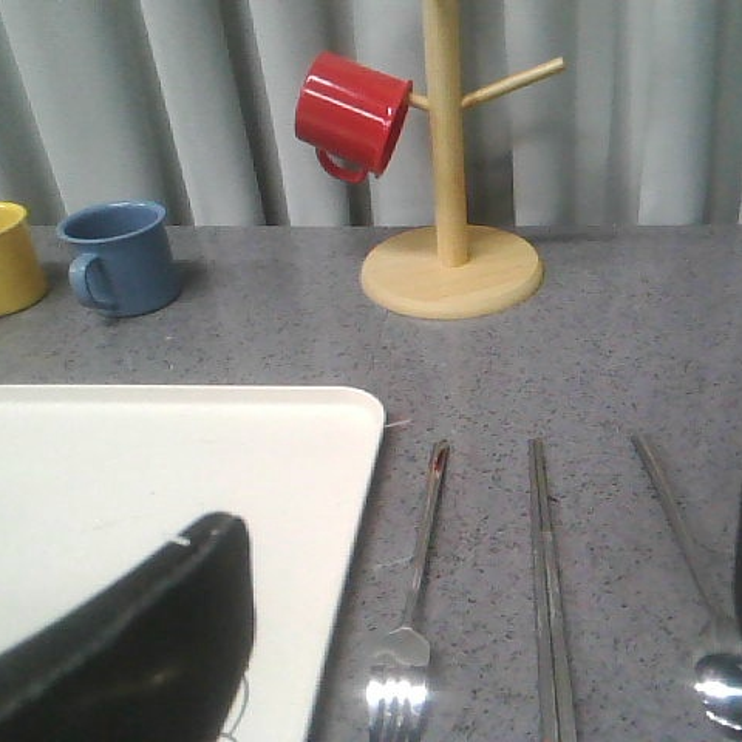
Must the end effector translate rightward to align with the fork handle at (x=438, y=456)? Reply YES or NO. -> NO.
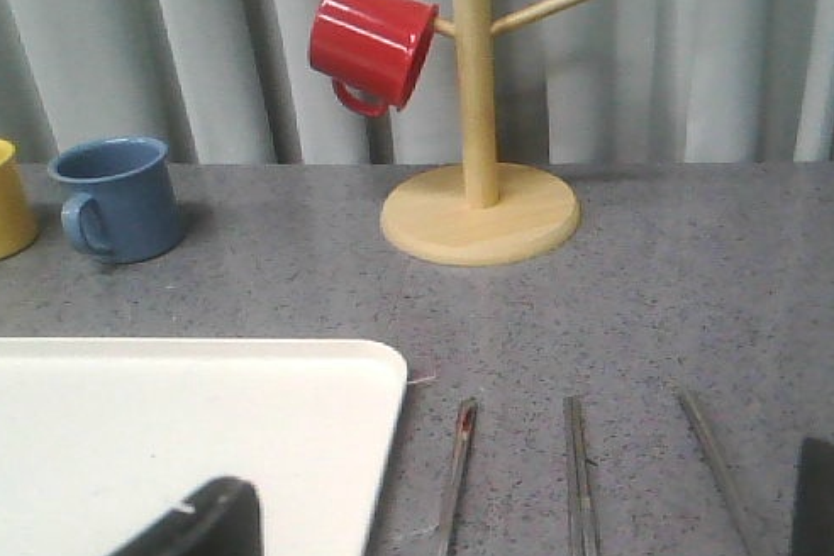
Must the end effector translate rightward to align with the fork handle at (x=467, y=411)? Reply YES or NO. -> NO.
